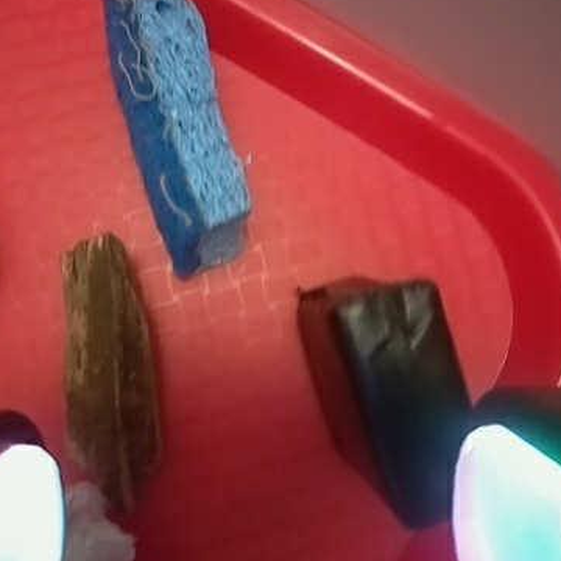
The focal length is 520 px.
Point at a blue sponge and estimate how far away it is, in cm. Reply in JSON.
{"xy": [158, 44], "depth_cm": 12.7}
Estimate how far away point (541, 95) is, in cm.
12.8
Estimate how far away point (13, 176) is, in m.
0.147
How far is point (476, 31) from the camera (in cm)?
12.4
